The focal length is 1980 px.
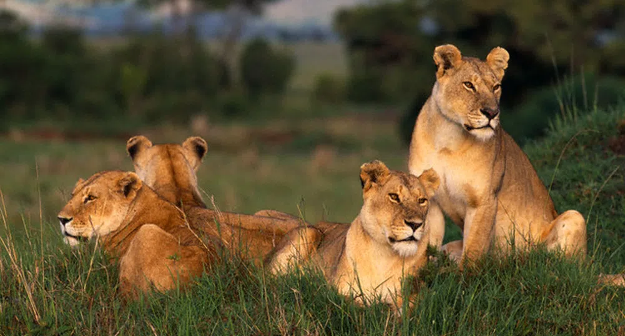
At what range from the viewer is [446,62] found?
1242 cm

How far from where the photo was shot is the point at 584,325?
420 inches

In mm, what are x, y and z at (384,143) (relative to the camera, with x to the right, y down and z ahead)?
(2884, -957, 78812)

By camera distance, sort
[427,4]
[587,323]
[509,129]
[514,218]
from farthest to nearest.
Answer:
[427,4]
[509,129]
[514,218]
[587,323]

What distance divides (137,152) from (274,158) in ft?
175

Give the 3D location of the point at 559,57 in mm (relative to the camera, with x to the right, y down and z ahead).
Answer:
(7495, -3349, 60156)

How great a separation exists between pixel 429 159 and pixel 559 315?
1.93m

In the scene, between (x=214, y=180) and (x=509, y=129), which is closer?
(x=509, y=129)

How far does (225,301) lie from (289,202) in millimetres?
37375

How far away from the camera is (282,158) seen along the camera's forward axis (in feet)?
225

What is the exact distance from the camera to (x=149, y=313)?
35.2 feet

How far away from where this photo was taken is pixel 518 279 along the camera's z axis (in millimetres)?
11352

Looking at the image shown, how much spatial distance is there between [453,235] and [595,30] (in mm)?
50504

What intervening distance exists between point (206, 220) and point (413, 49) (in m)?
56.1

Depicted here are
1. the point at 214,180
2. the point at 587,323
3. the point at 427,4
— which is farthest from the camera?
the point at 427,4

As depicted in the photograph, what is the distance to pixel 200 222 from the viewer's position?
1262 cm

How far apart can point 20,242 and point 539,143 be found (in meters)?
6.53

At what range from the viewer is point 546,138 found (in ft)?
62.7

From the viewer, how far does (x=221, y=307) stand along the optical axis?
10.7 meters

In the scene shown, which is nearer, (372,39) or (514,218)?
(514,218)

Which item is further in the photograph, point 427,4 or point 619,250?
point 427,4

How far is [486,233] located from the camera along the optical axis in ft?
40.1

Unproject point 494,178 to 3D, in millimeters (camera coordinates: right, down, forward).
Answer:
(1134, 68, 12352)
